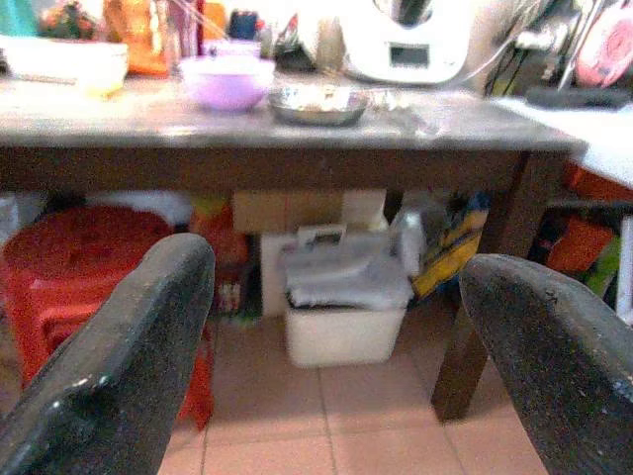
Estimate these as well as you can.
### Depth of the spot at pixel (373, 210) minus depth of the spot at pixel (129, 379)?
1185 mm, approximately.

### Depth estimate for the spot at pixel (382, 58), please.
913 mm.

### Is it the white bin at (340, 312) or the red stool at (69, 267) that's closer to the camera?
Going with the red stool.

### Measure the spot at pixel (382, 58) to the red stool at (69, 267), straight line.
About 774 mm.

### Identify the one closer to the camera: the spot at pixel (395, 271) or the spot at pixel (202, 461).
I'd say the spot at pixel (202, 461).

### How long would a straight line from the spot at pixel (202, 461) to the white bin at (340, 312) be?
I'd say 470 mm.

### Am I right that the spot at pixel (427, 265) is closer to the camera than the spot at pixel (153, 46), or not? Return a boolean.
false

### Q: distance between the spot at pixel (427, 265) and the spot at pixel (129, 379)?
Roughly 1182 mm in a straight line.

